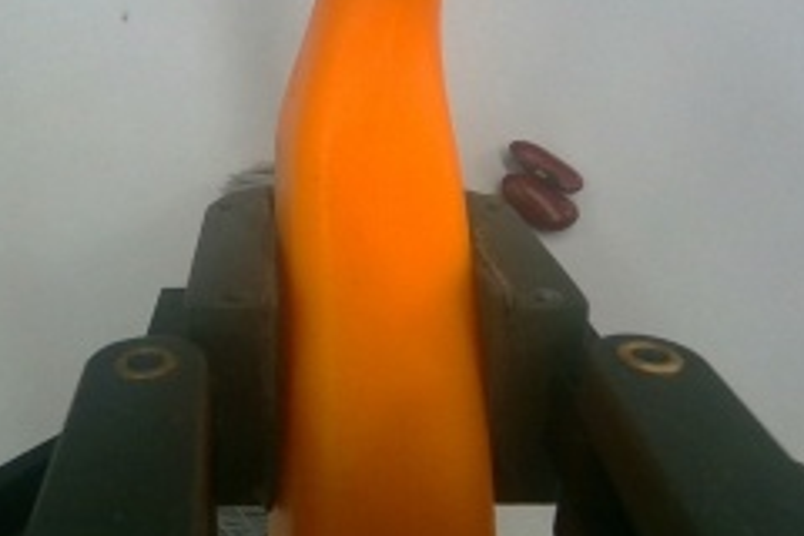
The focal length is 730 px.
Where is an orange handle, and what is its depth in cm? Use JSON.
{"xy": [383, 517], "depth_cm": 7.4}
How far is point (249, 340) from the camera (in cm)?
7.6
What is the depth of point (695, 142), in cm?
15.7
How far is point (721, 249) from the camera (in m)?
0.149
